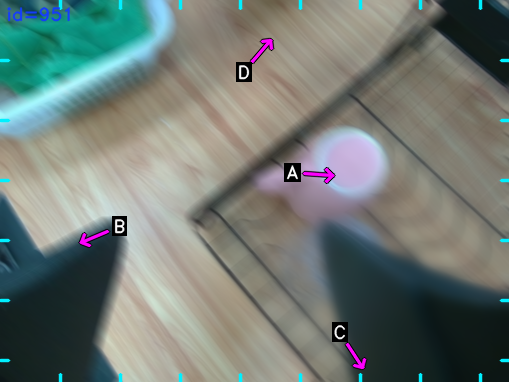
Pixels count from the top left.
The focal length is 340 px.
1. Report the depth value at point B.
Approximately 10.9 centimeters.
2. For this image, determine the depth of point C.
Approximately 10.7 centimeters.
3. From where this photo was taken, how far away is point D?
Approximately 46.3 centimeters.
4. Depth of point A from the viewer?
Approximately 28.9 centimeters.
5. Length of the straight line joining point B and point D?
Approximately 42.5 centimeters.
